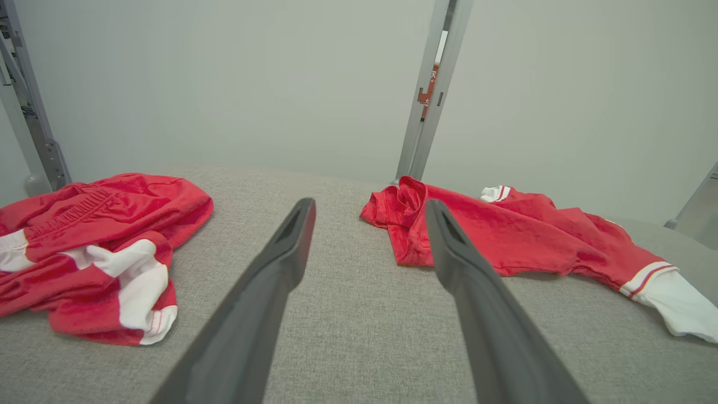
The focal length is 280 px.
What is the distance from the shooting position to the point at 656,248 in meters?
0.42

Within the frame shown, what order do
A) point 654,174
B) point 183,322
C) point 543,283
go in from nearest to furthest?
point 183,322 < point 543,283 < point 654,174

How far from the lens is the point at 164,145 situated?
74.5 cm

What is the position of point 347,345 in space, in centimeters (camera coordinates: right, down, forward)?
(-0.8, 11.7, 20.8)

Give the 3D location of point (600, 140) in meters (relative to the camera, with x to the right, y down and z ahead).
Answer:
(0.685, -0.149, 0.754)

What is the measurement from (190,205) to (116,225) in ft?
0.21

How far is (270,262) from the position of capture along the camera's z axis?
0.248ft

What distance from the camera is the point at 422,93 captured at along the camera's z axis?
27.21 inches

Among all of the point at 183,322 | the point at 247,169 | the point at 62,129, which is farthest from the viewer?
the point at 62,129

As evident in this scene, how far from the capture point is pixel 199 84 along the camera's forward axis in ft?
2.21

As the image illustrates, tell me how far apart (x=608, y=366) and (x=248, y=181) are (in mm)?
452

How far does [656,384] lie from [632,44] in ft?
2.62

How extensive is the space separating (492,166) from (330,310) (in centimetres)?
71.1

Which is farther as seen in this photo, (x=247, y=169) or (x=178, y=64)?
(x=178, y=64)

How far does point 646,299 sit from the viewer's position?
0.923 ft

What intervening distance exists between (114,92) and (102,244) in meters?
0.68

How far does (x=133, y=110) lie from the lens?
699 mm

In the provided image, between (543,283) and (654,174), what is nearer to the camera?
(543,283)

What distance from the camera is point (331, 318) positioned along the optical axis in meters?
0.23

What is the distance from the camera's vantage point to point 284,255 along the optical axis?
0.257ft

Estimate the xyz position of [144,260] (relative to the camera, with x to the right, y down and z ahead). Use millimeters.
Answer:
(-175, 55, 219)

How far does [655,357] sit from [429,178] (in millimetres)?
601

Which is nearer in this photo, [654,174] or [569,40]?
[569,40]
